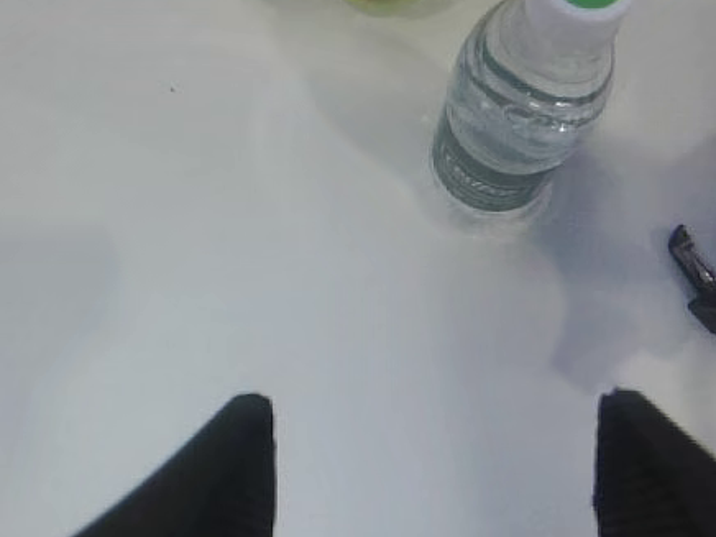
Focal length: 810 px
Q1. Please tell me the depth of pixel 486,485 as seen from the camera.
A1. Its depth is about 36.5 centimetres.

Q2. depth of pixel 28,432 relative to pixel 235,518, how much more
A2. The gap is 26.9 centimetres.

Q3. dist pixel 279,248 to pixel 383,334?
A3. About 6.4 centimetres apart.

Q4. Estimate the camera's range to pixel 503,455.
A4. 36.8 centimetres from the camera.

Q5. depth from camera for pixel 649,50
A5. Around 41.8 centimetres.

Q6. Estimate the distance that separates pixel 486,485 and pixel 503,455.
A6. Approximately 1.5 centimetres.

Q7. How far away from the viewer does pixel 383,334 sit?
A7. Pixel 383,334 sits about 38.0 centimetres away.

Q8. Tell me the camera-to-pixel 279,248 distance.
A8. 39.0 centimetres.

